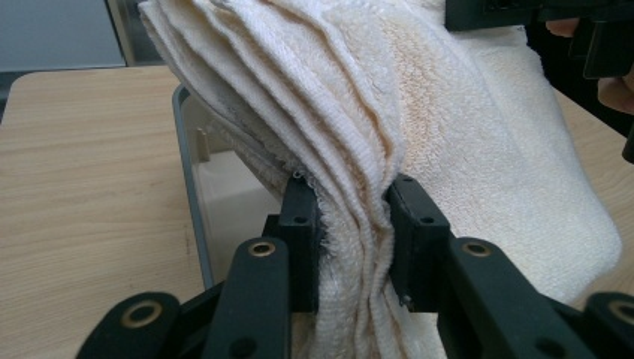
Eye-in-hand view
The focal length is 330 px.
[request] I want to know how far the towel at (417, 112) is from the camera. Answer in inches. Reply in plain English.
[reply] The estimated depth of the towel at (417, 112) from the camera is 4.5 in.
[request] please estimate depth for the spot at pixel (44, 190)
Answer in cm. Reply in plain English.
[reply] The range from the camera to the spot at pixel (44, 190) is 28.2 cm.
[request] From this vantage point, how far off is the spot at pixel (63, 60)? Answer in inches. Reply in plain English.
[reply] In this image, the depth of the spot at pixel (63, 60) is roughly 45.0 in.
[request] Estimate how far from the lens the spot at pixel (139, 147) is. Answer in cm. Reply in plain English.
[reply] The spot at pixel (139, 147) is at a depth of 33.2 cm.
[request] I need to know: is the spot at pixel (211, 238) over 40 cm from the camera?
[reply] No
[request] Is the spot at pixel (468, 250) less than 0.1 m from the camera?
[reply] Yes
